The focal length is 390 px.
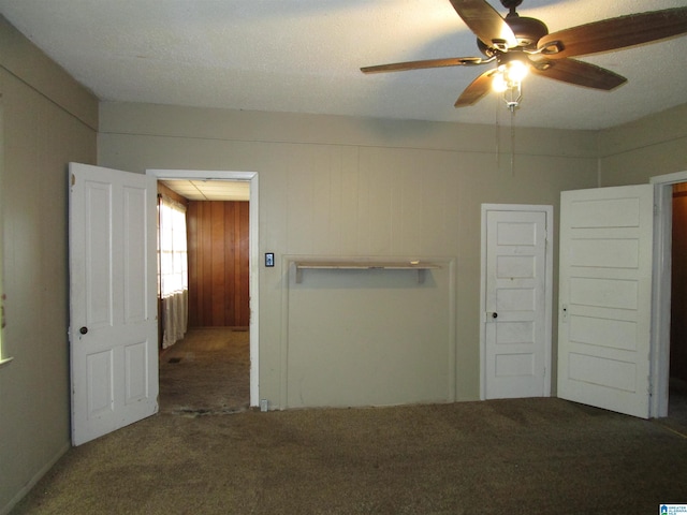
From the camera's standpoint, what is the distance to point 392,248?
3570 millimetres

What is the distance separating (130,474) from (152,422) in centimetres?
72

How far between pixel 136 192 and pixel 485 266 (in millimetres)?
3119

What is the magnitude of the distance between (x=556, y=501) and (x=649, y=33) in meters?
2.37

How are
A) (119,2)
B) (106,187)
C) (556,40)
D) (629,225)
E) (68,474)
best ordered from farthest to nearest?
(629,225) → (106,187) → (68,474) → (119,2) → (556,40)

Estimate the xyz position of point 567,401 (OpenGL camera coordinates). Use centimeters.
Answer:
(212, -137, -369)

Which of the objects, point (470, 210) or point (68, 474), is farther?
point (470, 210)

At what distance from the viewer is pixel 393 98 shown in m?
3.08

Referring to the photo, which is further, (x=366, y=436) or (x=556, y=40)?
(x=366, y=436)

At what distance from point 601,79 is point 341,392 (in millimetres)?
2923

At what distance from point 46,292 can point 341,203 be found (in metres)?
2.26

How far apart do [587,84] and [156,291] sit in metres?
3.30

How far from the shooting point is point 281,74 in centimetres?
270

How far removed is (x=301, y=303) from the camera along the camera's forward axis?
3.46 m

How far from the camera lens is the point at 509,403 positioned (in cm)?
363

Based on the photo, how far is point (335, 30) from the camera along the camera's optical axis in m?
2.15

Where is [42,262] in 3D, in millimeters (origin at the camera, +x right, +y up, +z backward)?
(-1906, -31, -2463)

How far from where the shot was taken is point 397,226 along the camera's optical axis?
3580 mm

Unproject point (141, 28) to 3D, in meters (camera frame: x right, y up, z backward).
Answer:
(-1.12, 1.27, -2.16)

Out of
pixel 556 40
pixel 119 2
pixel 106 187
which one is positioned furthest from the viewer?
pixel 106 187

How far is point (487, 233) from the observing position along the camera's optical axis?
3707 millimetres

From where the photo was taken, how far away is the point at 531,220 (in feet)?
12.4

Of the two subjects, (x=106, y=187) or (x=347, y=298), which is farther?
(x=347, y=298)
